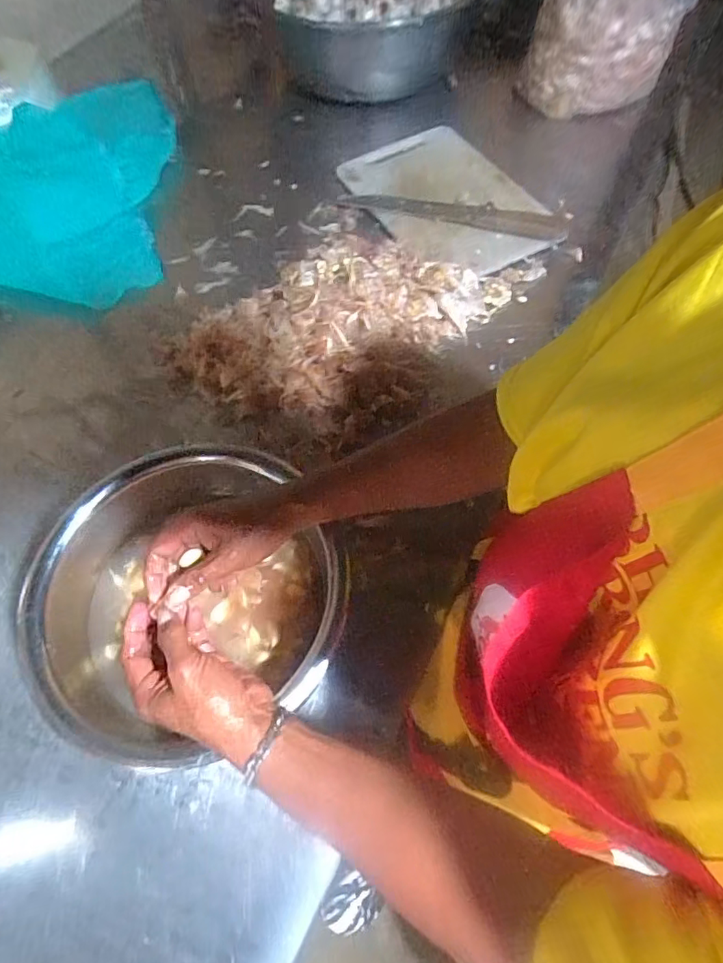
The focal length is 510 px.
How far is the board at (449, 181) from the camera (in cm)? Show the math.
Edge pixels: (337, 167), (548, 246)
Physical span ≈ 37.1 cm
Span in the image = √((548 − 337)² + (246 − 167)²) = 225 px
Distance from the camera = focal length × physical span ÷ span in the image = 510 × 37.1 ÷ 225 = 84.1 cm
